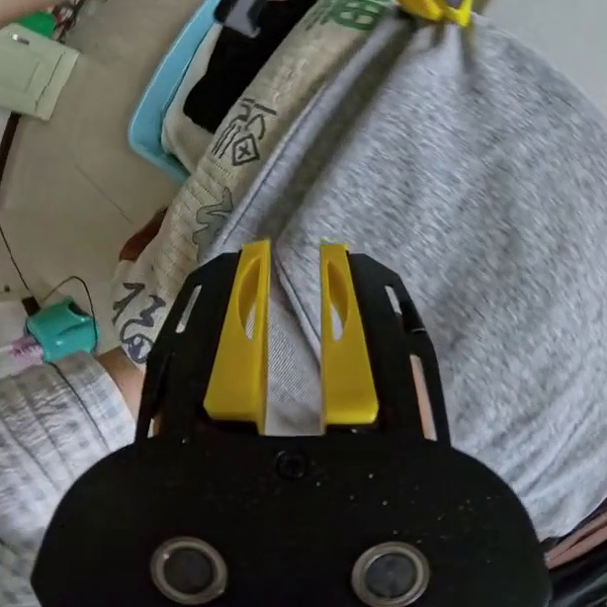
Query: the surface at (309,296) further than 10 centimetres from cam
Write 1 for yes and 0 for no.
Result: 1
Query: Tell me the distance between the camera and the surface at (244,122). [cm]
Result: 18.4
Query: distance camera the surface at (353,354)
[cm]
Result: 7.6
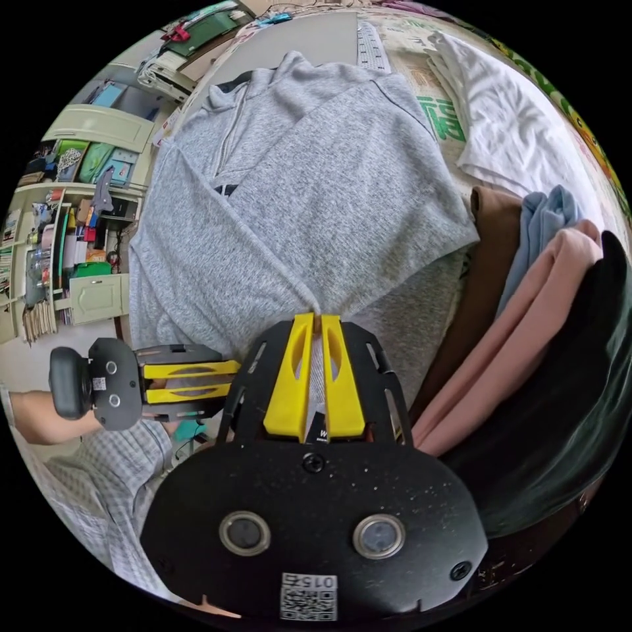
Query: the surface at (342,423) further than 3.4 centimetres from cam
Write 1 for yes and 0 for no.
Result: 1
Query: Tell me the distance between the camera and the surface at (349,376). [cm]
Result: 7.8
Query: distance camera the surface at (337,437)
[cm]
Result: 5.8
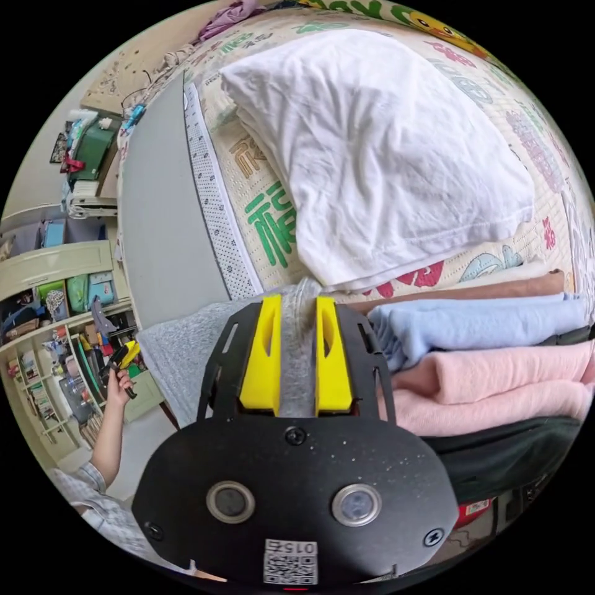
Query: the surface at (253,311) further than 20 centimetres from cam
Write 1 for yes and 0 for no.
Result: 0
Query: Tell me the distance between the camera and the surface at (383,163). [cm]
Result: 10.8
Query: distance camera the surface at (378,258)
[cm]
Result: 13.9
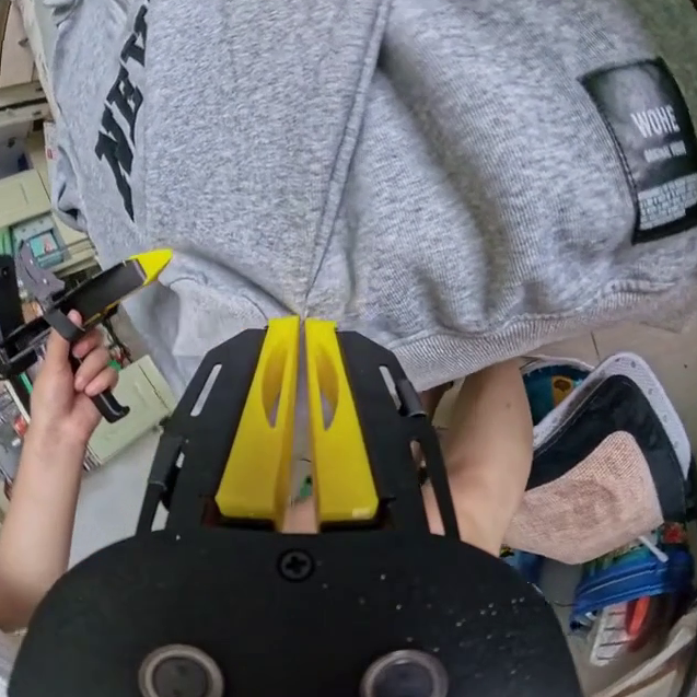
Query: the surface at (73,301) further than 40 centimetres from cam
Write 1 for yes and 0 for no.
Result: 0
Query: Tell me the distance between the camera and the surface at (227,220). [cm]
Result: 15.3
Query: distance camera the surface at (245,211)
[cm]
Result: 14.6
